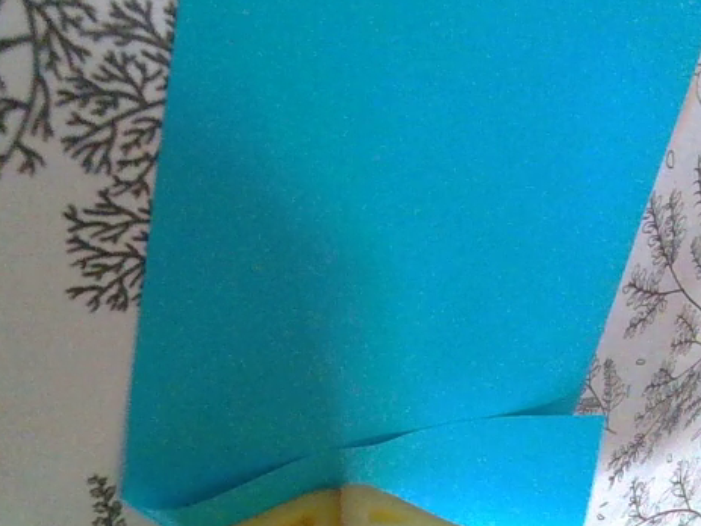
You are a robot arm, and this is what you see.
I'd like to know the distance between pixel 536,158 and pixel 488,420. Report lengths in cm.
4.8
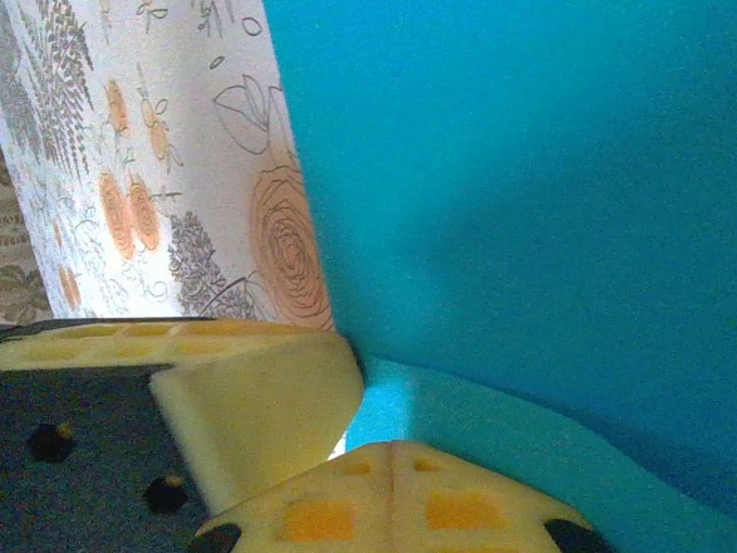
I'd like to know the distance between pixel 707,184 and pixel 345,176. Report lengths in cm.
5.6
